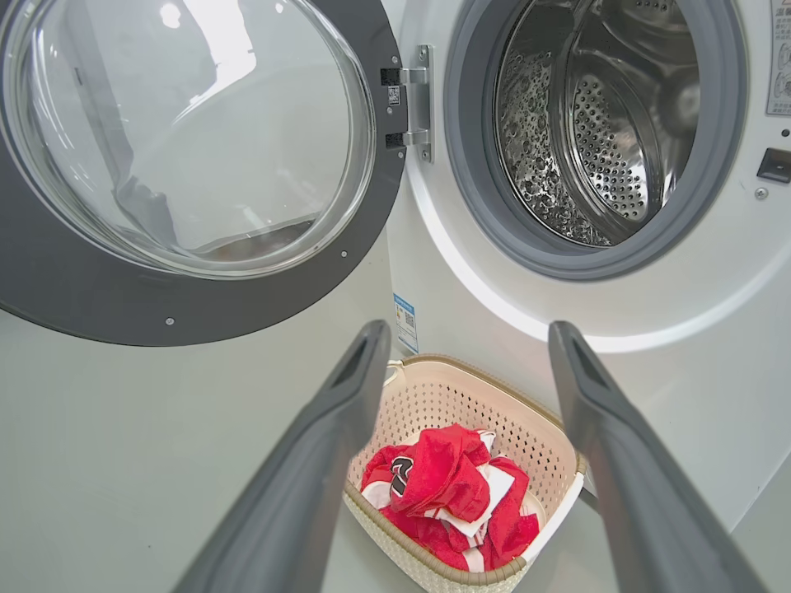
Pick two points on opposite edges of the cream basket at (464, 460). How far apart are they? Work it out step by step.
Real size ≈ 23.4 cm
Opposite edges: (399, 567), (510, 388)
Apparent size = √((510 − 399)² + (567 − 388)²) = 211 px
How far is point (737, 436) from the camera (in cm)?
34.3
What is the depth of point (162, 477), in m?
0.55
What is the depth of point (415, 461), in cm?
43.3
